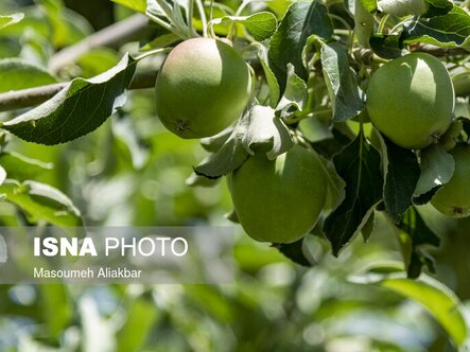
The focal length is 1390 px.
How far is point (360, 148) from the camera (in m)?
0.748
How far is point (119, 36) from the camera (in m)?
1.048
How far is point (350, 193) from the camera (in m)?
0.733
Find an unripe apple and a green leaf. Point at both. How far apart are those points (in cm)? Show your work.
Unripe apple: at (202, 88), depth ≈ 68.2 cm
Green leaf: at (75, 107), depth ≈ 70.6 cm
Difference in the image plane ≈ 6.7 cm
Depth difference = 70.6 - 68.2 = 2.4 cm
Total distance = sqrt(difference in the image plane^2 + depth difference^2) = sqrt(6.7^2 + 2.4^2) = 7.1 cm
